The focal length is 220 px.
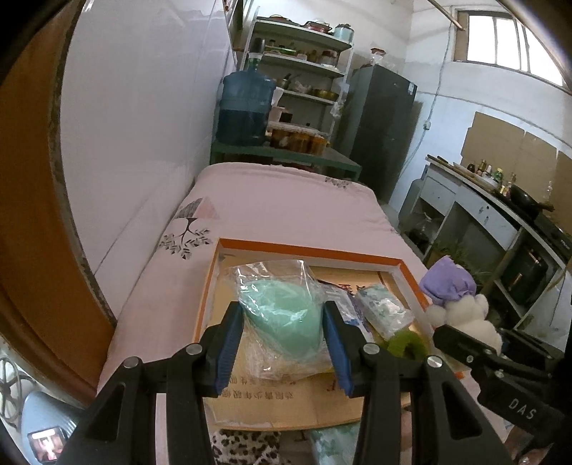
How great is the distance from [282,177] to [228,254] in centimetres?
38.2

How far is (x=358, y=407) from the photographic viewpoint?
0.17 meters

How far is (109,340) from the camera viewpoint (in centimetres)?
16.3

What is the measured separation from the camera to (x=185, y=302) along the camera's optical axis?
0.23 metres

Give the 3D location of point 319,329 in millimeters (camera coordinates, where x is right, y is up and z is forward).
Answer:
(19, -42, 109)

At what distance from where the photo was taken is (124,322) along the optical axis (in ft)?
0.61

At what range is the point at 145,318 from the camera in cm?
20.1

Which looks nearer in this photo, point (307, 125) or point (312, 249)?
point (312, 249)

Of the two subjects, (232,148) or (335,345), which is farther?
(232,148)

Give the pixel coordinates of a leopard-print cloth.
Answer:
[246,446]

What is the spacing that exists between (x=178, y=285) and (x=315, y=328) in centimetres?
20.4

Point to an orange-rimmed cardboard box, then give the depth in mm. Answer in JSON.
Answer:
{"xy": [307, 250], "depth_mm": 310}

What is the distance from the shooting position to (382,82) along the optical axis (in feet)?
4.86

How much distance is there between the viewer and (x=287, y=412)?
0.516 feet

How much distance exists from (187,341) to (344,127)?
2.39 meters

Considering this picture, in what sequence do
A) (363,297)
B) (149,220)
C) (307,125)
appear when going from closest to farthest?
(363,297), (149,220), (307,125)

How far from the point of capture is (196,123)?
53.3cm

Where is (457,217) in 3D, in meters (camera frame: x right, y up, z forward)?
(1.155, 0.215, 1.114)
